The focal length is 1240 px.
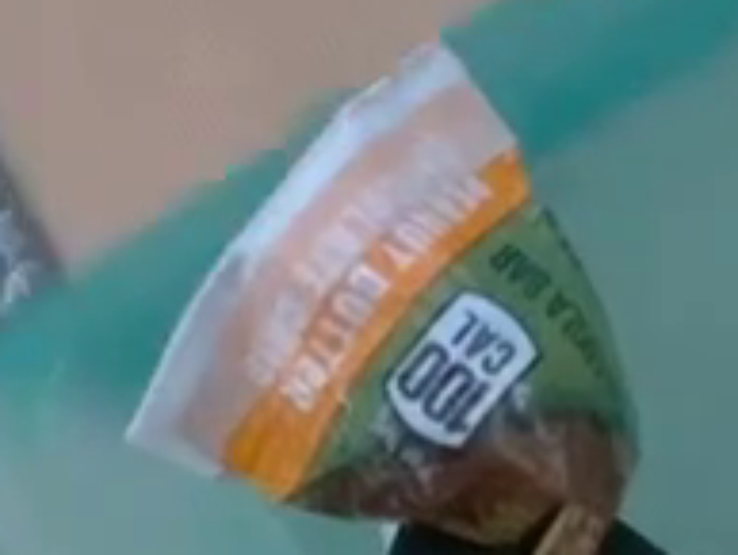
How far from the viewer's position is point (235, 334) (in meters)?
0.09

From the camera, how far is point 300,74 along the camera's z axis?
8.56 inches

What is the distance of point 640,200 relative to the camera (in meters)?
0.20

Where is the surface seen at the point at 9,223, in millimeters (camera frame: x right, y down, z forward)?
(-67, -10, 235)

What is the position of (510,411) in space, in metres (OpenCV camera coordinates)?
(0.010, 0.010, 0.090)

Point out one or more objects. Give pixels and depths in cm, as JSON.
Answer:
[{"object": "orange-and-white bar", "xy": [376, 327], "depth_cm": 8.9}]

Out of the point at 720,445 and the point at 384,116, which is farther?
the point at 720,445

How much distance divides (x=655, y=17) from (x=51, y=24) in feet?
0.36

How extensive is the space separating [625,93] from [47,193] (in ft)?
0.35

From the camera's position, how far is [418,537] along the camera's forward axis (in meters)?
0.09

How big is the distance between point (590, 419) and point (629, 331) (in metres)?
0.11

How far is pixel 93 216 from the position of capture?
0.23 meters

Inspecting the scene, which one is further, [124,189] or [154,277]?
[124,189]

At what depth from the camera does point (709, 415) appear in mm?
192

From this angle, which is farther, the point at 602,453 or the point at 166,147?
the point at 166,147

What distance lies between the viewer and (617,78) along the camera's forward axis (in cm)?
20.1

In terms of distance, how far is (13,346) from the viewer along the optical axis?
159mm
